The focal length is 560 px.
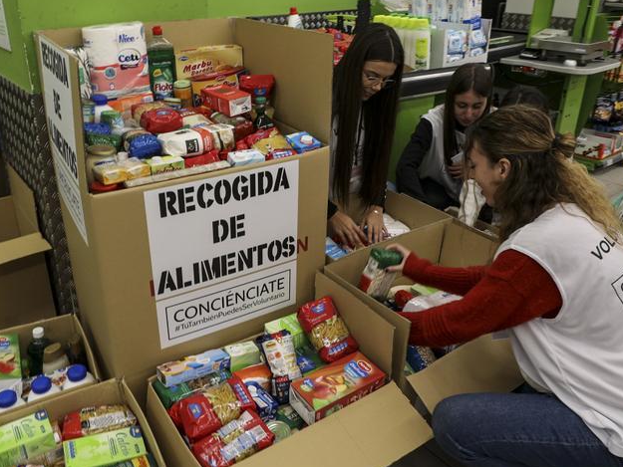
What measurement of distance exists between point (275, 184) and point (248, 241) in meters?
0.20

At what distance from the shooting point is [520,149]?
5.16ft

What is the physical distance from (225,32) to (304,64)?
54 centimetres

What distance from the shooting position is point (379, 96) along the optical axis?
2.38 m

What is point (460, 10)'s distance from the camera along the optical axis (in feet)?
10.9

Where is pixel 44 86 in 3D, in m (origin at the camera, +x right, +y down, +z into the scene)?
(-0.86, -0.48, 1.72)

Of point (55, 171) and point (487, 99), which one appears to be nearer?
point (55, 171)

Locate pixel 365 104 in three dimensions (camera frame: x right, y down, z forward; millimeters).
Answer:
(223, -559, 2423)

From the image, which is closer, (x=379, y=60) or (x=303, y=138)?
(x=303, y=138)

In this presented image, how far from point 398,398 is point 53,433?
1.00 metres

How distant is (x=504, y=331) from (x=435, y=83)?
1785 millimetres

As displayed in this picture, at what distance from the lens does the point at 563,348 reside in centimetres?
161

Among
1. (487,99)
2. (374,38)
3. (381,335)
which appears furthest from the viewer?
(487,99)

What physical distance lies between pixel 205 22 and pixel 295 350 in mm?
1314

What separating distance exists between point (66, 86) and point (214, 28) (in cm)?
96

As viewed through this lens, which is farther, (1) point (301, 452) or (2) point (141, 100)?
(2) point (141, 100)

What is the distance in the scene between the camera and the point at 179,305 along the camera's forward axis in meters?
1.72

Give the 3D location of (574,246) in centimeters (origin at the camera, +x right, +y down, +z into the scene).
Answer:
(65, 3, 148)

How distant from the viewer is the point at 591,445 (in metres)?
1.63

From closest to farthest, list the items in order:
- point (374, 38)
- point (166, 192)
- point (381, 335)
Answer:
point (166, 192)
point (381, 335)
point (374, 38)

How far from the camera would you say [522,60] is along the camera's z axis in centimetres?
435

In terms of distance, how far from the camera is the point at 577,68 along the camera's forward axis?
4155 millimetres

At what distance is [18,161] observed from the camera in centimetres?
227
